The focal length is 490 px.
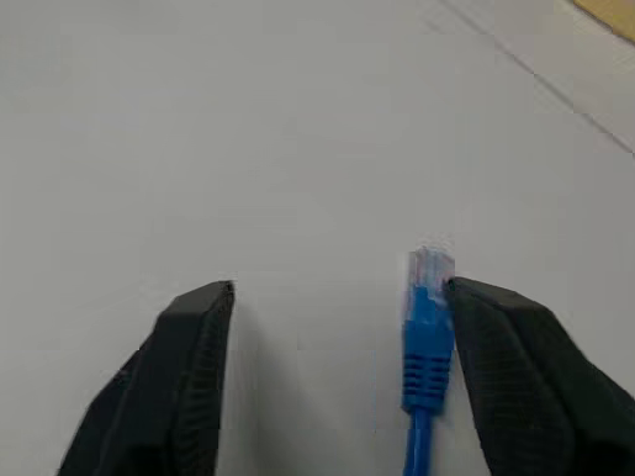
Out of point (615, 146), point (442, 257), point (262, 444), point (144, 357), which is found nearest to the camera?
point (144, 357)

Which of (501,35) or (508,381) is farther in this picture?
(501,35)

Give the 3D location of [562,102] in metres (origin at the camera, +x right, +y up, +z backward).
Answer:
(0.097, 0.053, -0.199)

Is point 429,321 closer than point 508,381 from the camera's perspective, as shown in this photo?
No

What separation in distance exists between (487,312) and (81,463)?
6.4 cm

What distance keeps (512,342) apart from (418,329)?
0.036m

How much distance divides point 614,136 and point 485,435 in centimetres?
15.7

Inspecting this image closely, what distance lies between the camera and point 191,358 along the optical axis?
0.221 ft

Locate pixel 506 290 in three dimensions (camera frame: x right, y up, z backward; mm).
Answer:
(34, -10, -90)

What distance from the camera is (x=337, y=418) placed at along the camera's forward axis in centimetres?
10.2

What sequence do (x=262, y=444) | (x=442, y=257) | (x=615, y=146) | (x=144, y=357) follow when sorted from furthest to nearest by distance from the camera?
(x=615, y=146), (x=442, y=257), (x=262, y=444), (x=144, y=357)

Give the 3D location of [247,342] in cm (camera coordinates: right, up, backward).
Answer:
(-1.6, -2.3, -10.6)

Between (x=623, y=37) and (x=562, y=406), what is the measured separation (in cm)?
24.2

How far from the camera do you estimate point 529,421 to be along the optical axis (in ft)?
0.220

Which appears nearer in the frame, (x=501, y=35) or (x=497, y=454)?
(x=497, y=454)

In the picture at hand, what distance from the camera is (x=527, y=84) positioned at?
0.662 feet

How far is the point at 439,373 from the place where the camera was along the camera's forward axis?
0.342 ft

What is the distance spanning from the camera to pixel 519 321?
2.95 inches

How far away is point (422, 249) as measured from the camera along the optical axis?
12.8cm

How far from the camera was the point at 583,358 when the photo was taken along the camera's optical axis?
0.223 ft

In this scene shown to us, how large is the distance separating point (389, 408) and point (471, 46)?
165 mm

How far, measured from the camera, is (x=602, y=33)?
237mm
